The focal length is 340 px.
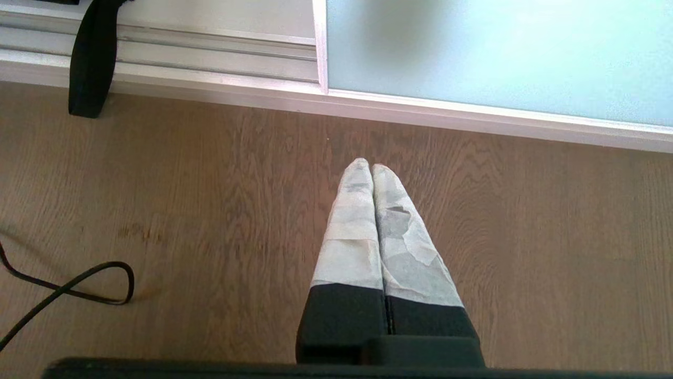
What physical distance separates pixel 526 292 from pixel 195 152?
69.0cm

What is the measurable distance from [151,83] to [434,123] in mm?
546

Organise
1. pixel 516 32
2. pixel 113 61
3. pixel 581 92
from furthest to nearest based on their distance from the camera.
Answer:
pixel 113 61
pixel 581 92
pixel 516 32

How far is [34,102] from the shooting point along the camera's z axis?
651mm

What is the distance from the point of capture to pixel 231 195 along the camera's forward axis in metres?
0.64

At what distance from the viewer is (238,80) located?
0.60m

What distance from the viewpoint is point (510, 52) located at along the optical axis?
43.4 centimetres

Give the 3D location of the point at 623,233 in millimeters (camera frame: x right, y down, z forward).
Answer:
(576, 85, 675)

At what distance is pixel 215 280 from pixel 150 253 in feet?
0.43

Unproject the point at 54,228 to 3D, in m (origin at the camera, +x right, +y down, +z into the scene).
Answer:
(-0.524, 0.068, 0.617)

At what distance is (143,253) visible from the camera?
2.025ft

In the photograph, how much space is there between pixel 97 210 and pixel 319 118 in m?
0.45

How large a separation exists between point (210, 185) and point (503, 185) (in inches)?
22.82

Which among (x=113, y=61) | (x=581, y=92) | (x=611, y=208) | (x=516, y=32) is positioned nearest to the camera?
(x=516, y=32)

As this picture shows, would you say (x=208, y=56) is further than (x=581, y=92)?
Yes

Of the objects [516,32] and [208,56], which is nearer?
[516,32]

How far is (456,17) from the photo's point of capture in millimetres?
380

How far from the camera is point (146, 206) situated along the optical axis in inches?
24.85

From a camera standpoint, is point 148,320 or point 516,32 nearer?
point 516,32

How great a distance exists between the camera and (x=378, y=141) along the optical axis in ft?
2.23

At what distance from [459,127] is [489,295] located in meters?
0.33

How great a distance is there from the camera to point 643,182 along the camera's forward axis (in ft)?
2.29

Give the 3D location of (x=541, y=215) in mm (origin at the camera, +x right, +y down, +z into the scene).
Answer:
(408, 48, 675)
